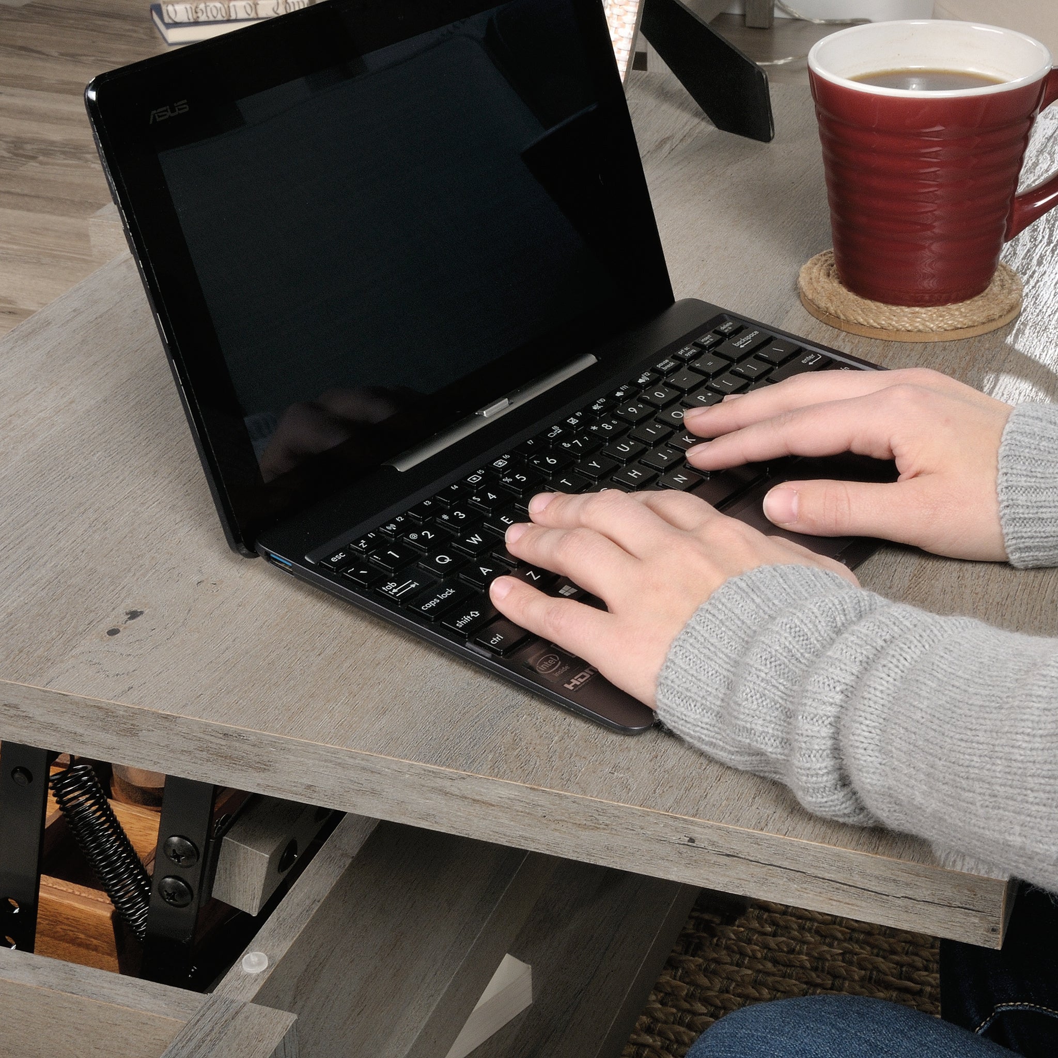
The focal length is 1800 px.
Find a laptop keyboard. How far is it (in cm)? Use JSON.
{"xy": [562, 459], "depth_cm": 69.5}
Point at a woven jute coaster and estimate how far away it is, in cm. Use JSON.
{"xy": [906, 317], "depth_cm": 78.9}
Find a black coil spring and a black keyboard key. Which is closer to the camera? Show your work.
Black coil spring: at (104, 843), depth: about 79.8 cm
Black keyboard key: at (726, 483), depth: about 68.4 cm
Depths: 68.4 < 79.8
Closer: black keyboard key
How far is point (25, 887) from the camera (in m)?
0.775
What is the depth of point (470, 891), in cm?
74.2
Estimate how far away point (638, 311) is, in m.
0.793
